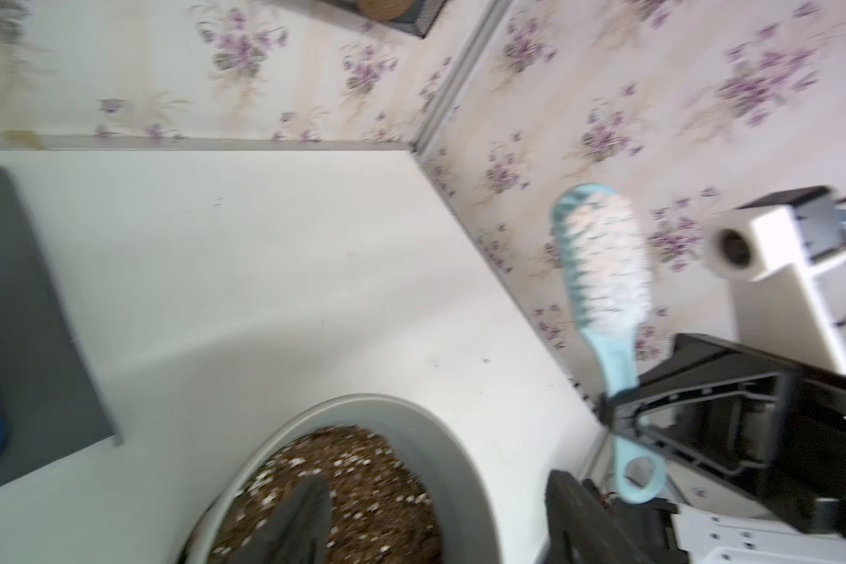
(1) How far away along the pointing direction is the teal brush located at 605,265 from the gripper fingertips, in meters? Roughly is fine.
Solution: about 0.08 m
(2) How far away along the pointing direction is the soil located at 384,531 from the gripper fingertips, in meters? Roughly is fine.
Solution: about 0.10 m
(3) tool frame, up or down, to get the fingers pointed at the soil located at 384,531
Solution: down
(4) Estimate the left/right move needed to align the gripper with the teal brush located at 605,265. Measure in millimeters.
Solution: 76 mm to the right
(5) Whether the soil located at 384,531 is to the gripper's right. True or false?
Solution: false
